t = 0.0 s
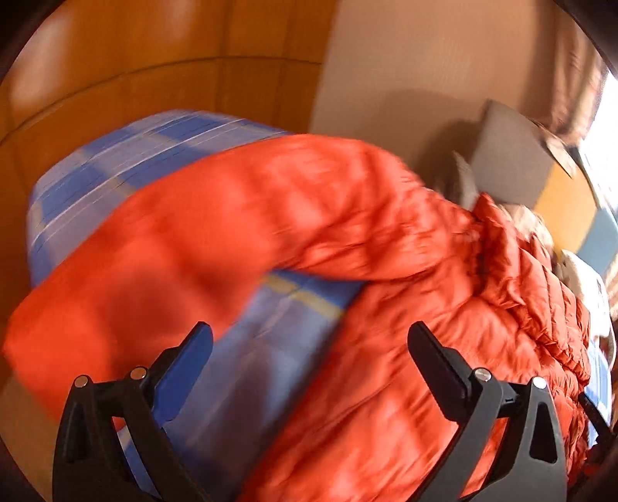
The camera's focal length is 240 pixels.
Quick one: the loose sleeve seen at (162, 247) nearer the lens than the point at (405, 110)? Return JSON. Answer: {"result": true}
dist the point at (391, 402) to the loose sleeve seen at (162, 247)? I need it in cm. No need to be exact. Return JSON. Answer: {"result_cm": 17}
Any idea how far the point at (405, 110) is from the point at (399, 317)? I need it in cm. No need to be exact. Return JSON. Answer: {"result_cm": 131}
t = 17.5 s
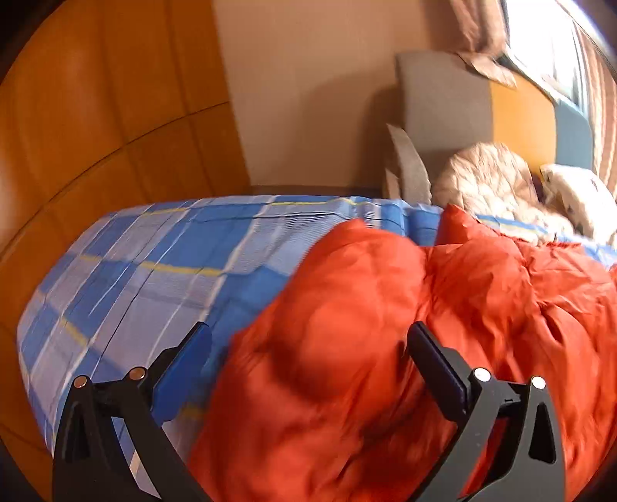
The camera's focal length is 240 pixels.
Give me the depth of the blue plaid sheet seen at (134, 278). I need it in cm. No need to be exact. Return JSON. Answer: {"result_cm": 29}
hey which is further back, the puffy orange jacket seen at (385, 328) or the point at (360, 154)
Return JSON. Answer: {"result": "point at (360, 154)"}
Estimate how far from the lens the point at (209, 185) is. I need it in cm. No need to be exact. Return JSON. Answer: {"result_cm": 115}
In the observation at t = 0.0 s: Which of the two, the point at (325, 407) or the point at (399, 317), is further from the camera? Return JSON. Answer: {"result": "point at (399, 317)"}
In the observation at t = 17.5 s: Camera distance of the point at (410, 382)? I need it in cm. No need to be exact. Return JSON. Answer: {"result_cm": 9}
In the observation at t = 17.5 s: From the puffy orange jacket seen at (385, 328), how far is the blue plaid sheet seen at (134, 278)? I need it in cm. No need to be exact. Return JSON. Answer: {"result_cm": 35}
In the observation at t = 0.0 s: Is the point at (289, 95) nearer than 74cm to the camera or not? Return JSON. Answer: {"result": false}
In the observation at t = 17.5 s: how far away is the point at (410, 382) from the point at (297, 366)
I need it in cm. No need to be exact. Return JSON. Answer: {"result_cm": 5}
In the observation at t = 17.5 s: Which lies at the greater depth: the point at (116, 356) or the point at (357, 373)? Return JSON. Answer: {"result": "point at (116, 356)"}
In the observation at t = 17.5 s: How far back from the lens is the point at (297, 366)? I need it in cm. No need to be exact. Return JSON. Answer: {"result_cm": 10}
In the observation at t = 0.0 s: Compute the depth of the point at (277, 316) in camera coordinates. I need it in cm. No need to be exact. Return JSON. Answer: {"result_cm": 18}
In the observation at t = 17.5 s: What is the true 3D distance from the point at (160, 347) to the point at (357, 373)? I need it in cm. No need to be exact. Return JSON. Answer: {"result_cm": 21}
